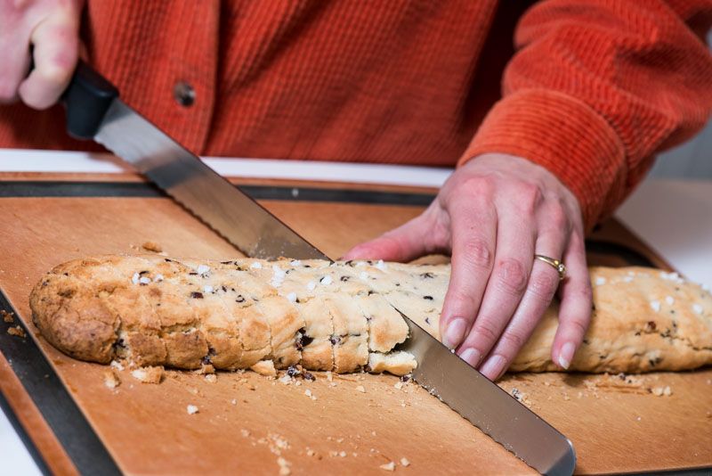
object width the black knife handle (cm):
3.0
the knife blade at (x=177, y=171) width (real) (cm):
2.8
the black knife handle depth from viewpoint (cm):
77.9
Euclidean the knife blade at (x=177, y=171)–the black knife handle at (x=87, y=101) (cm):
6.8
